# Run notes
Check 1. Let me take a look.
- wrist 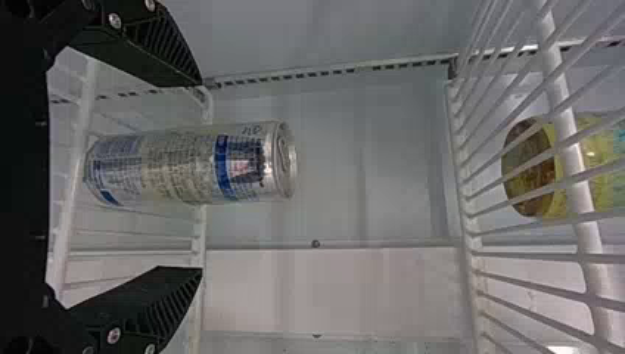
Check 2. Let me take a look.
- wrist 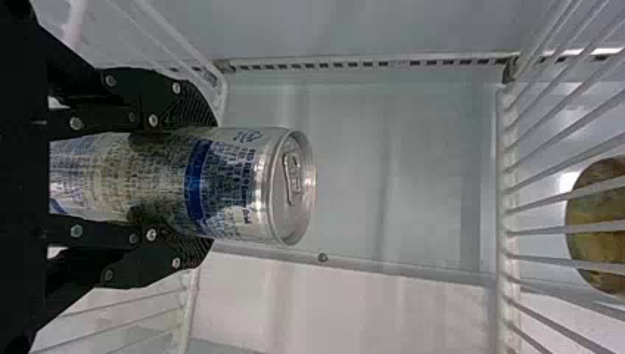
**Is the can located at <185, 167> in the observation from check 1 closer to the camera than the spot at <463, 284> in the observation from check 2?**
Yes.

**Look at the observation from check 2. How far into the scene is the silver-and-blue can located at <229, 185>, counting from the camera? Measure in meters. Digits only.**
0.129

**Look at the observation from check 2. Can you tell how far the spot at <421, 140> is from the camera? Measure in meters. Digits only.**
0.312

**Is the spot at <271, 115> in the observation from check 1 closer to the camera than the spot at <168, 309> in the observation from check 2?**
No.

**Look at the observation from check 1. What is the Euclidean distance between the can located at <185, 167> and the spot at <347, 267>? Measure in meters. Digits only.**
0.198

